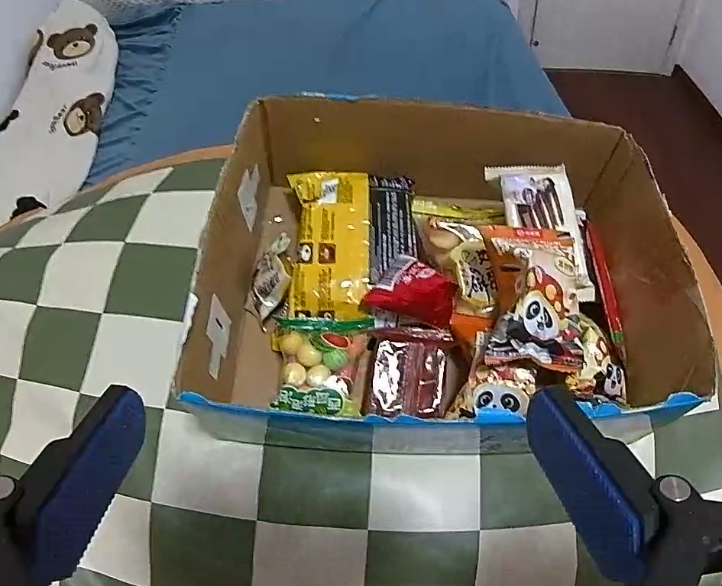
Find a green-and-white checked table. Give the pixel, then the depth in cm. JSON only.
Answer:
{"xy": [299, 574], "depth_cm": 28.7}

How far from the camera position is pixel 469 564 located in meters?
0.290

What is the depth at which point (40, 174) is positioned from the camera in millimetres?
906

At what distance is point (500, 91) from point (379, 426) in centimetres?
100.2

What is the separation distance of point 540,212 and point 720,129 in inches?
81.76

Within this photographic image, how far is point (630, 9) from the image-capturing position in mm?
1532

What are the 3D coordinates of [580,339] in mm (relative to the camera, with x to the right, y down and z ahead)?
(155, 35, 305)

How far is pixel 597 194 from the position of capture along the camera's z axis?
16.17 inches

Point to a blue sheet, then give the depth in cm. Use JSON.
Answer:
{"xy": [330, 55], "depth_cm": 114.3}

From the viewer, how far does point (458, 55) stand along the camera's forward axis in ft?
3.633

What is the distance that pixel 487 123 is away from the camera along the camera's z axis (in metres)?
0.361

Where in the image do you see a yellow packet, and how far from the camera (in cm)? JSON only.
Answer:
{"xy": [330, 246], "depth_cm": 35.8}

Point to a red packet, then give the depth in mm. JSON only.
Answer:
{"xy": [410, 291], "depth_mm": 318}

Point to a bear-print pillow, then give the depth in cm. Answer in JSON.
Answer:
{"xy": [40, 123], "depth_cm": 96.7}

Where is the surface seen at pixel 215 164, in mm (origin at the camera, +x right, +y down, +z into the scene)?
(-157, -138, 474)

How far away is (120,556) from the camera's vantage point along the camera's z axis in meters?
0.279

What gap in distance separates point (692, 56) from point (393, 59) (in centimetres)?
167.2

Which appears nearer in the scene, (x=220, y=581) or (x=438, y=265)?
(x=220, y=581)

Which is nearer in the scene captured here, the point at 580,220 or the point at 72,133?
the point at 580,220

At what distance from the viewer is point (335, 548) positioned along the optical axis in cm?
29.6

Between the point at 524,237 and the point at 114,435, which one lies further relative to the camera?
the point at 524,237

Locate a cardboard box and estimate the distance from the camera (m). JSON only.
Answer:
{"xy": [658, 268], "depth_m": 0.321}

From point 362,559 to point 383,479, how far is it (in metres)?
0.062
